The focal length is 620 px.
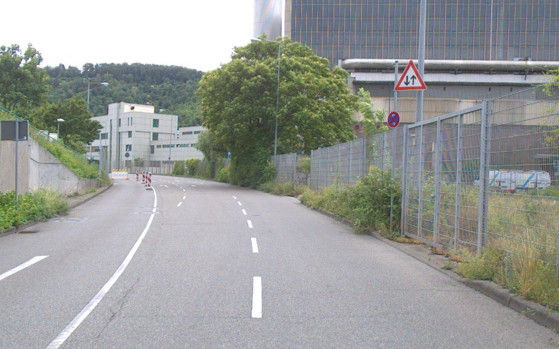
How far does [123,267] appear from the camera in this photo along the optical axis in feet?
34.0

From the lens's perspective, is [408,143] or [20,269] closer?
[20,269]

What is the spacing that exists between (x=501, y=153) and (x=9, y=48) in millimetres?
38462

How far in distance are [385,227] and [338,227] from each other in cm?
324

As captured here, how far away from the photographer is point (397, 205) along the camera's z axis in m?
15.4

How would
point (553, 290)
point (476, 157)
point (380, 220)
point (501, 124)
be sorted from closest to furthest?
1. point (553, 290)
2. point (501, 124)
3. point (476, 157)
4. point (380, 220)

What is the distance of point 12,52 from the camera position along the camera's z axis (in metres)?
41.2

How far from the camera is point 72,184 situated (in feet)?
112

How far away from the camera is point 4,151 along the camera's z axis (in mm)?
21215

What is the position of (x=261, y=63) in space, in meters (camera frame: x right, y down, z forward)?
(-1.36, -8.26, 48.29)

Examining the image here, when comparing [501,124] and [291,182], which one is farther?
[291,182]

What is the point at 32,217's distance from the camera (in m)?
19.4

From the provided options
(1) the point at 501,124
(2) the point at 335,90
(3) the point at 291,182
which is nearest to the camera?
(1) the point at 501,124

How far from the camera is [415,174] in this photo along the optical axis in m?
14.6

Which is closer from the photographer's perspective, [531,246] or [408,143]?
[531,246]

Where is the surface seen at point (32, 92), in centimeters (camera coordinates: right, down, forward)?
(-1616, -513, 4084)

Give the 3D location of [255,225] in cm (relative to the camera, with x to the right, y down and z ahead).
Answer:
(-72, 149, 1876)

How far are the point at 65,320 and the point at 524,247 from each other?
19.4 feet

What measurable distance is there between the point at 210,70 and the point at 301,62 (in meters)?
10.7

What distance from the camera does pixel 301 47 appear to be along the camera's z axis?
53.6 metres

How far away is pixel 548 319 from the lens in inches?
265

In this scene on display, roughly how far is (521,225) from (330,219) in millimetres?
13445

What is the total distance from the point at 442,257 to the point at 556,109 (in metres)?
4.76
